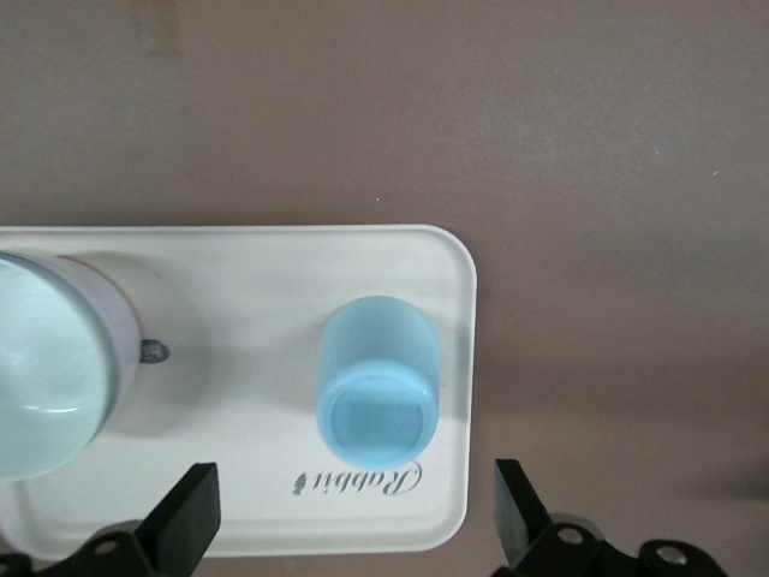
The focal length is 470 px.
[INFO] the tray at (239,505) left/right of gripper: left
[INFO] jaw tip to the blue cup distance (inches): 2
[INFO] gripper-frame offset to the white bowl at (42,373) (inches; positive means right and up and forward): (-8, +0, +4)
[INFO] the tray vertical misalignment, end effector frame (inches; use signs: + is up): -4
[INFO] the tray forward offset from the gripper tips along the gripper's axis (inches): 6
